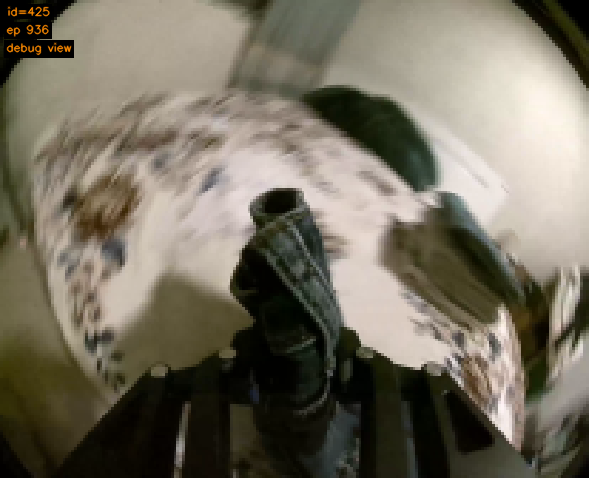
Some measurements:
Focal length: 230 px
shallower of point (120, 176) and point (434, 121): point (120, 176)
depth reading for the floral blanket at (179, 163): 40.8 cm
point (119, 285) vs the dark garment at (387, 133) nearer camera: point (119, 285)
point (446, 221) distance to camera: 35.3 cm
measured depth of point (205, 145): 49.6 cm
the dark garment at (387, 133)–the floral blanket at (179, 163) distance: 110.1 cm
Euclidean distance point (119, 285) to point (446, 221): 50.9 cm
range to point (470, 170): 136.7 cm
